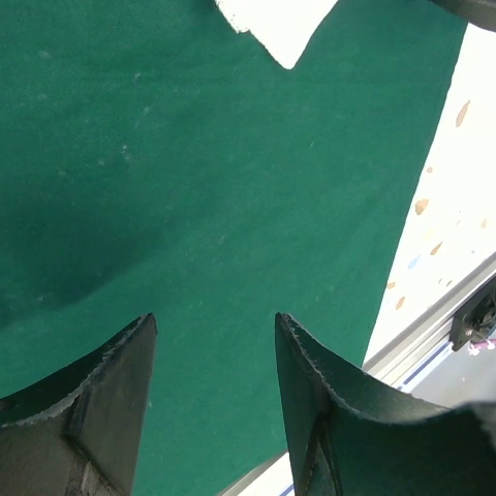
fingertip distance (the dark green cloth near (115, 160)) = 6.8 cm
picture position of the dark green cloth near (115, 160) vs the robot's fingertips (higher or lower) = higher
